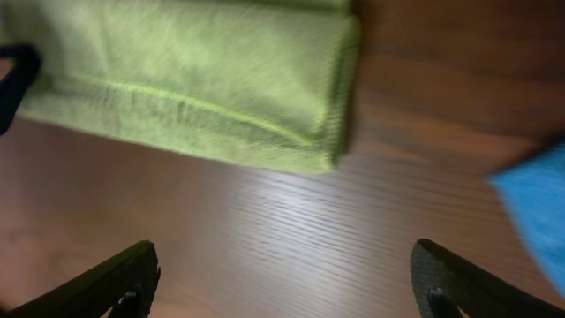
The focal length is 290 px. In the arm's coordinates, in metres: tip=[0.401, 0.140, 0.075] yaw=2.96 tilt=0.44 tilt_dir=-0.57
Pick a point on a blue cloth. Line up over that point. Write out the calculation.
Blue cloth: pixel (531, 185)
Going straight down, the gripper lands at: (339, 180)
Offset right in the image: about 0.088 m
Offset up in the image: about 0.014 m
Image right, in the arm's axes = (cos(yaw), sin(yaw)) = (cos(2.96), sin(2.96)) = (-0.984, 0.181)
Image up, in the arm's axes = (-sin(yaw), cos(yaw)) = (-0.181, -0.984)
Move = offset right * image right + offset up * image up = 0.088 * (-0.984, 0.181) + 0.014 * (-0.181, -0.984) = (-0.089, 0.002) m
New position = tip + move = (0.401, 0.140) + (-0.089, 0.002) = (0.312, 0.142) m
Length of the move = sqrt((-0.089)^2 + 0.002^2) = 0.089 m
Lined up to begin with (within 0.02 m)? 0.089 >= 0.02, so no
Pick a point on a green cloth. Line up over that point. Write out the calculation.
Green cloth: pixel (208, 79)
Going straight down, the gripper lands at: (339, 180)
Offset right in the image: about -0.079 m
Offset up in the image: about 0.059 m
Image right, in the arm's axes = (cos(yaw), sin(yaw)) = (cos(2.96), sin(2.96)) = (-0.984, 0.181)
Image up, in the arm's axes = (-sin(yaw), cos(yaw)) = (-0.181, -0.984)
Move = offset right * image right + offset up * image up = -0.079 * (-0.984, 0.181) + 0.059 * (-0.181, -0.984) = (0.067, -0.072) m
New position = tip + move = (0.401, 0.140) + (0.067, -0.072) = (0.468, 0.068) m
Length of the move = sqrt(0.067^2 + (-0.072)^2) = 0.098 m
Lined up to begin with (within 0.02 m)? 0.098 >= 0.02, so no
